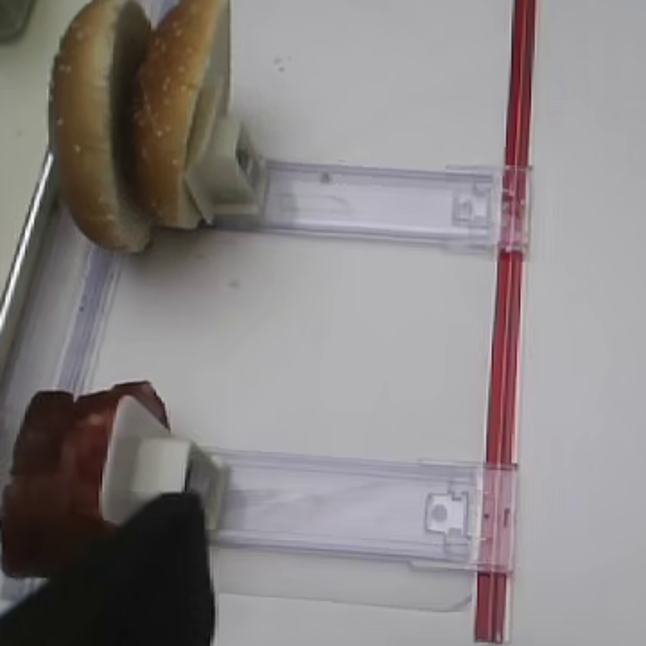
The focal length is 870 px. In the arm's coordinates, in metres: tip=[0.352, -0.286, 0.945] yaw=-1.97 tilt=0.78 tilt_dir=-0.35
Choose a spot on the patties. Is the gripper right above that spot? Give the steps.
Patties: at (63, 463)
Spot straight below the gripper: (477, 640)
Error right in the picture ≈ -0.122 m
Error up in the picture ≈ 0.047 m
Picture right, in the arm's axes = (cos(yaw), sin(yaw)) = (cos(-1.97), sin(-1.97)) = (-0.389, -0.921)
Picture up, in the arm's axes = (-sin(yaw), cos(yaw)) = (0.921, -0.389)
Move = error right · picture right + error up · picture up = -0.122 · (-0.389, -0.921) + 0.047 · (0.921, -0.389) = (0.091, 0.094) m
Goal = tip + move = (0.352, -0.286) + (0.091, 0.094) = (0.443, -0.192) m
Length of the move = √(0.091² + 0.094²) = 0.131 m
Lined up (within 0.02 m)? 0.131 ≥ 0.02, so no
